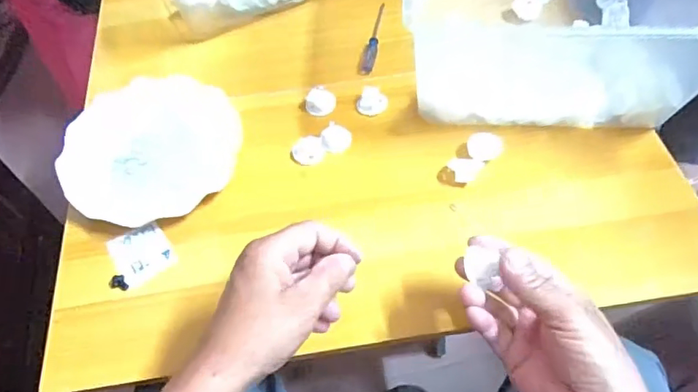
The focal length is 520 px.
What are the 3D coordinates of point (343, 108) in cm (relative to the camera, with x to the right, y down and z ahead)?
(-0.7, -9.6, 56.3)

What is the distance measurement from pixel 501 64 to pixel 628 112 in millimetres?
134

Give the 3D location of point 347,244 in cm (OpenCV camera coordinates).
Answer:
(-0.2, 3.5, 38.1)

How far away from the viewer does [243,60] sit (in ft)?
2.018

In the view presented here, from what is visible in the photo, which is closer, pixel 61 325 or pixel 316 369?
pixel 61 325

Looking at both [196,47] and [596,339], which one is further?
[196,47]

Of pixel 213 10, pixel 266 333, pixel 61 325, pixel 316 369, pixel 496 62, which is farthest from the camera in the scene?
pixel 316 369

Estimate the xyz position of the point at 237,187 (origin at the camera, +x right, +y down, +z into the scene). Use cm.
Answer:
(-11.1, -0.8, 50.3)

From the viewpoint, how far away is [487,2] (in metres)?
0.662

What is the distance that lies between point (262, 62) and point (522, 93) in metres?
0.298

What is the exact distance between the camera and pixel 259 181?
0.509 metres

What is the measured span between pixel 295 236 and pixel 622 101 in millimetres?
365

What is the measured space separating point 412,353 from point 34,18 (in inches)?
37.14

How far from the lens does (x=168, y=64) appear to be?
60.8cm

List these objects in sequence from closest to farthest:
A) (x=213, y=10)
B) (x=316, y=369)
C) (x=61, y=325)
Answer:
(x=61, y=325) < (x=213, y=10) < (x=316, y=369)

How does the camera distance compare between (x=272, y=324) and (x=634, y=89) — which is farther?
(x=634, y=89)

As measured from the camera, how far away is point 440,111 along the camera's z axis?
1.806ft

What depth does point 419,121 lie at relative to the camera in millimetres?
551

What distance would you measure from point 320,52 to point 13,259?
579 mm

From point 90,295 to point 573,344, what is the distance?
0.388 meters

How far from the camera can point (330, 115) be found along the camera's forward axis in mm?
557

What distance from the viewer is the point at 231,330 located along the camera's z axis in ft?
1.046

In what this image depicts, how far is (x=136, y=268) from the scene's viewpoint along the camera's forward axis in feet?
1.534
